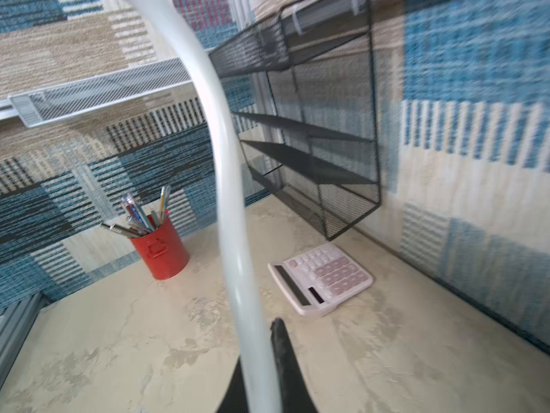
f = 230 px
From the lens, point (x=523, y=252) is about 27.8 cm away.
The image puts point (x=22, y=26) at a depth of 42.2 cm.
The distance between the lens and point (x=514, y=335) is 29.9 cm.
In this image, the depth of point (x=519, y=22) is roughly 21.1 cm.
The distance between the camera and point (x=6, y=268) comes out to 54.7 cm.
